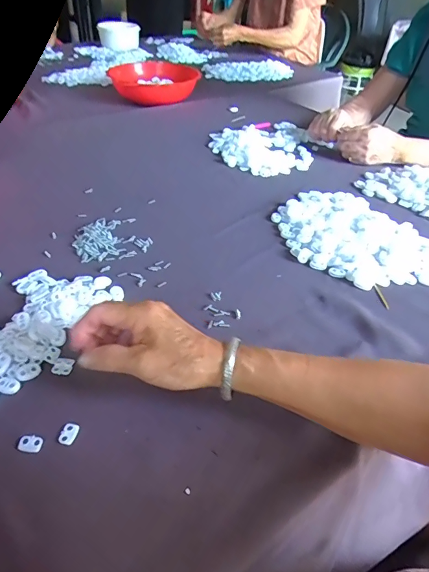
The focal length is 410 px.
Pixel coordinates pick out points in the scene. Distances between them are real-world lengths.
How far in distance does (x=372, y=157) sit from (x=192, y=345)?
65.9 centimetres

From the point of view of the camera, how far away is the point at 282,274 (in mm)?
545

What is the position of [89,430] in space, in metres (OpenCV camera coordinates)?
(-0.111, 0.127, 0.361)

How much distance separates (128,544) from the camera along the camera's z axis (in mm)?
302

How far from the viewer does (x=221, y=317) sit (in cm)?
48.0

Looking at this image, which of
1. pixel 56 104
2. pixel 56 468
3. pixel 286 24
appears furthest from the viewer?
pixel 286 24

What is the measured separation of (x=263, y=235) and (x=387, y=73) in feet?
2.191

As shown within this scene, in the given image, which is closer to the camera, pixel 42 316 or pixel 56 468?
pixel 56 468

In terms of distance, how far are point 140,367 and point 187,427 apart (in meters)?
0.077

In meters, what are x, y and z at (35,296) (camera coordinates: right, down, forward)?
(-0.208, 0.012, 0.476)

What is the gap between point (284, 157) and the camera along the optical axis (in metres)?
0.832

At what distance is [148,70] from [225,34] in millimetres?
546

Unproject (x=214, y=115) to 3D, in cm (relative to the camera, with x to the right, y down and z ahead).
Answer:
(0.1, -46.5, 111.2)

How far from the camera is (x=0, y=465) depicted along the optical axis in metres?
0.334

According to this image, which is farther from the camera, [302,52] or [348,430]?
[302,52]

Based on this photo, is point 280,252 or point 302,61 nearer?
point 280,252

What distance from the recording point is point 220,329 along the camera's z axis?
464 millimetres

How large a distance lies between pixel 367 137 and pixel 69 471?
76.6 cm

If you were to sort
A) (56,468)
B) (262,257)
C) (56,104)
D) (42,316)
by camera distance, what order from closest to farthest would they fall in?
(56,468) < (42,316) < (262,257) < (56,104)

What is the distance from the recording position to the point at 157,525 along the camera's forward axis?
0.311 metres

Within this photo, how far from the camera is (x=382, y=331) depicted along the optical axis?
1.547ft

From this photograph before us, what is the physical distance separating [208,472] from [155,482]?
4.5cm

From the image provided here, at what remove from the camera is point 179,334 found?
34.2 cm
